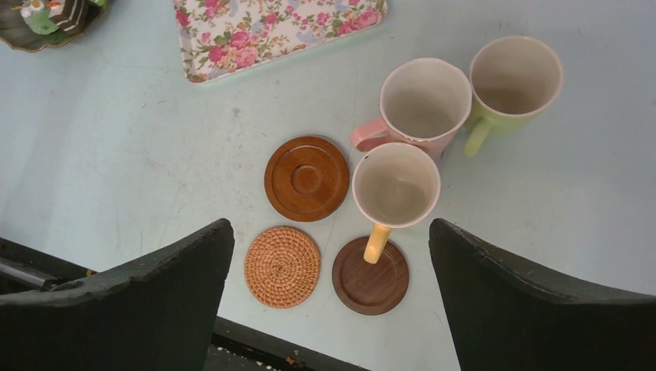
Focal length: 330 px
[request] Which half, bottom or top, does the pink mug at pixel 427,88 occupy after the frame is given a three-quarter turn anticlockwise?
(A) top
(B) bottom
[reply] B
[request] Turning the camera which way, left or right, would fail to move the green mug at pixel 515,69 toward the centre of the frame?
(A) right
(B) left
[reply] B
